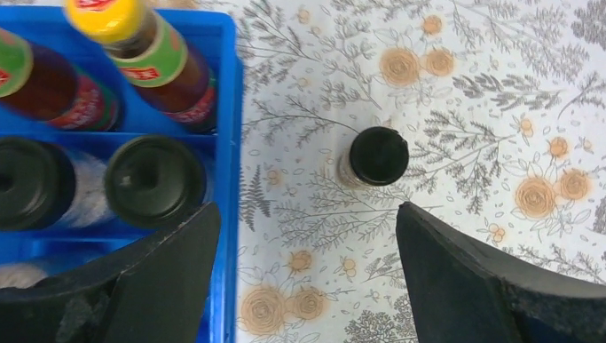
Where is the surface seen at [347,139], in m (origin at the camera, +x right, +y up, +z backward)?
(0.042, 0.031, -0.367)

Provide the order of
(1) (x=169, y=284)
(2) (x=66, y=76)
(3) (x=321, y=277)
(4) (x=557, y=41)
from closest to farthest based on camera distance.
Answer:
(1) (x=169, y=284), (2) (x=66, y=76), (3) (x=321, y=277), (4) (x=557, y=41)

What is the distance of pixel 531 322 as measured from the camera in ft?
0.19

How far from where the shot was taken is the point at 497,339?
0.07m

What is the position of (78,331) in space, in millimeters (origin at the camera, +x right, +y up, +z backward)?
(-36, -26, -62)

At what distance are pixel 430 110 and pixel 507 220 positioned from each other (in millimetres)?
128

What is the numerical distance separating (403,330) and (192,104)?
0.27 metres

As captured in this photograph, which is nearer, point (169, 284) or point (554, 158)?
point (169, 284)

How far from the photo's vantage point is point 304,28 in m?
0.38

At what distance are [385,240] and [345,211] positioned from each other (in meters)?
0.05

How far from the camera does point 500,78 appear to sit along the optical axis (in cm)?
37.5

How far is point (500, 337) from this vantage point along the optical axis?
0.223 ft

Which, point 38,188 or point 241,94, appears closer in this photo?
point 38,188

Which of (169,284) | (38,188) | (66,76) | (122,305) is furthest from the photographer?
(66,76)

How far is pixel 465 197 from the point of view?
365mm

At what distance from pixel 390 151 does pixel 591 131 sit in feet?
0.83

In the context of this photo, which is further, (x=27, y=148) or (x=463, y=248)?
(x=27, y=148)

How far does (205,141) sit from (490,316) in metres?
0.26

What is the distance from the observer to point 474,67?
0.38 meters

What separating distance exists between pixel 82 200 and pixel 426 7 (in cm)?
35.4

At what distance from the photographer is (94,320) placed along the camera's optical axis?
67 mm

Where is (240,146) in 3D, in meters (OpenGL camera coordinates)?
(-0.059, 0.024, -0.364)

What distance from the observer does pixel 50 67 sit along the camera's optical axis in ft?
0.82
